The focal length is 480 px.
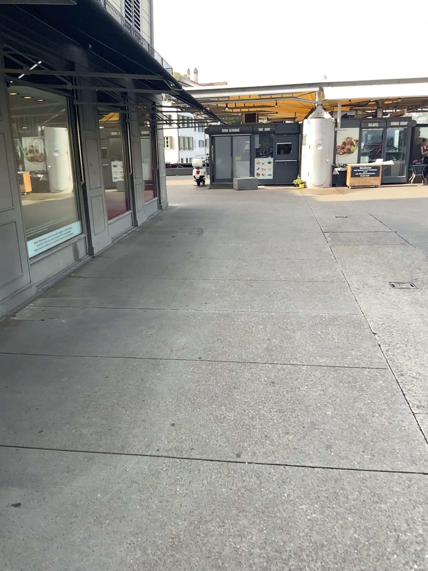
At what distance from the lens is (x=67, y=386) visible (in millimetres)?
3076

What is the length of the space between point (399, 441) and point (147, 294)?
3.11 meters

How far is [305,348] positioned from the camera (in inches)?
142

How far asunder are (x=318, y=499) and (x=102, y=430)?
1187 mm

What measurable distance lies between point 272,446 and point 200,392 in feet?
2.24

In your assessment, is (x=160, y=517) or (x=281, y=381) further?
(x=281, y=381)

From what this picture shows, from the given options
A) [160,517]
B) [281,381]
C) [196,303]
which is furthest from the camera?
[196,303]

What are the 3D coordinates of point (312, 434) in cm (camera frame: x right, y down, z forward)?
(52, 82, 252)

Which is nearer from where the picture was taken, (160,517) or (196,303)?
(160,517)

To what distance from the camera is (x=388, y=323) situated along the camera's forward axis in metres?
4.09

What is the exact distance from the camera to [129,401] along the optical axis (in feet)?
9.43

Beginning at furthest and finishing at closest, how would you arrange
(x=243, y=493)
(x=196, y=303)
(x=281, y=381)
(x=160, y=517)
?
1. (x=196, y=303)
2. (x=281, y=381)
3. (x=243, y=493)
4. (x=160, y=517)

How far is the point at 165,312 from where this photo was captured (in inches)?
175

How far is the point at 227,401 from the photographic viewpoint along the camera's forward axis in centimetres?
287

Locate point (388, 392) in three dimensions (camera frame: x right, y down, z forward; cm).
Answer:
(107, 69, 291)

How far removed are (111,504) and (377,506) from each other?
1124 millimetres

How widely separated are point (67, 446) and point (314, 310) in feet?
8.82

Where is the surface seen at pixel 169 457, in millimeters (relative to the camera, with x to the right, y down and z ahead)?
(-216, 878, 2346)

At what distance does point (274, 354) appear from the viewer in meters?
3.51

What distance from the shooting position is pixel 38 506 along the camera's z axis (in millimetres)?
2027

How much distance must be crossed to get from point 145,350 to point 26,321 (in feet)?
4.52

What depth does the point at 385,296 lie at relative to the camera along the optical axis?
482cm
